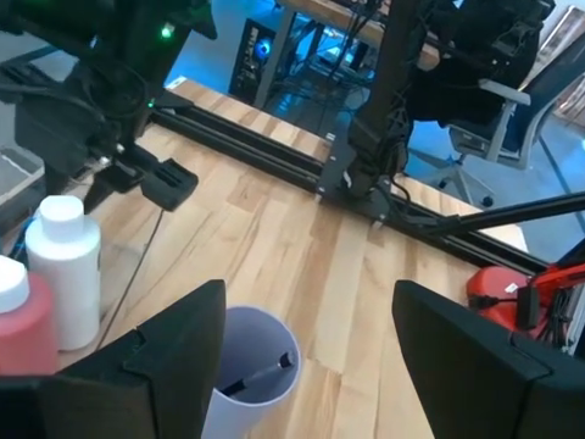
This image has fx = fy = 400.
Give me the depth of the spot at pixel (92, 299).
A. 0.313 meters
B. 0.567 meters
A
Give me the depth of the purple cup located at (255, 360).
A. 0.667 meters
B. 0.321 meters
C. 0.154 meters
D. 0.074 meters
B
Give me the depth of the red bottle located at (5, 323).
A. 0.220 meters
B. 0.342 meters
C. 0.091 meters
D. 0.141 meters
A
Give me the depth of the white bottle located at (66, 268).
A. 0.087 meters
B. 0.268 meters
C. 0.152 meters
B
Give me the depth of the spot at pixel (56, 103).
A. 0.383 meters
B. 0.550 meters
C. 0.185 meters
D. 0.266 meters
D
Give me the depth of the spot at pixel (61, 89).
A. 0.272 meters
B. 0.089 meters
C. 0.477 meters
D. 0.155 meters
A
